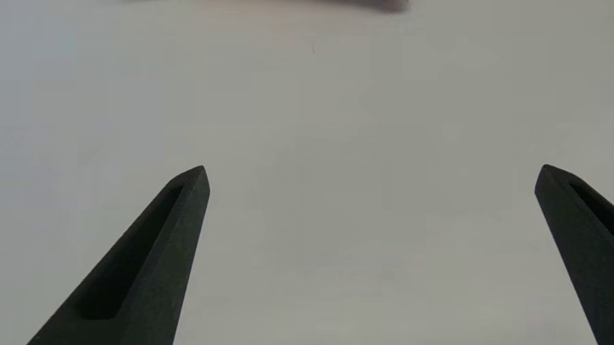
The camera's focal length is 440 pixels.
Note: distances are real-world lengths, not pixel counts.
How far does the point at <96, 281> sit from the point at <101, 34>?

0.326 m.

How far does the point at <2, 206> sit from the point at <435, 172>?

0.248 m.

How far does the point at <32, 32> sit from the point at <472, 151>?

0.359 m.

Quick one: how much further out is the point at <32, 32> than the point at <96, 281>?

0.298 m.

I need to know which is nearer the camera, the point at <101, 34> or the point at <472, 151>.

The point at <472, 151>.

